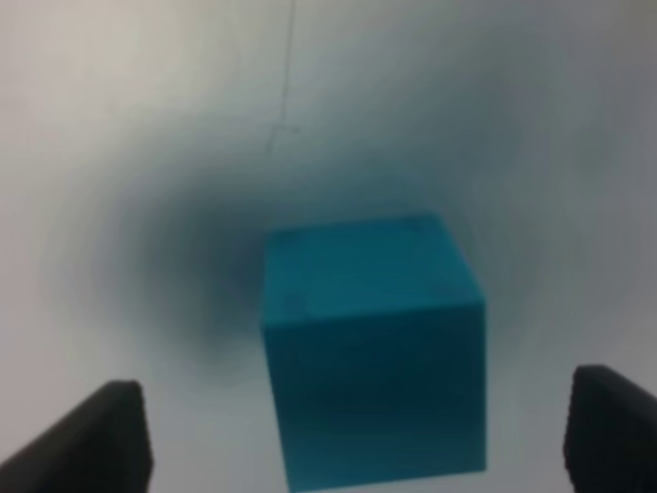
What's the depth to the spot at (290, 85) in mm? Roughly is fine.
126
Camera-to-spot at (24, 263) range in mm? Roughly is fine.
137
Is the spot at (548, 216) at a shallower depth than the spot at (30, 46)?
no
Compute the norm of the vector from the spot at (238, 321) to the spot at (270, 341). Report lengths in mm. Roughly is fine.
41
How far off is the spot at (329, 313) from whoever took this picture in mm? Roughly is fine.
107
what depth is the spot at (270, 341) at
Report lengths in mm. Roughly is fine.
107
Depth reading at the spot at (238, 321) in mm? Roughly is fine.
147
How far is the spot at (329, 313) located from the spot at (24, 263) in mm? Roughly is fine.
74
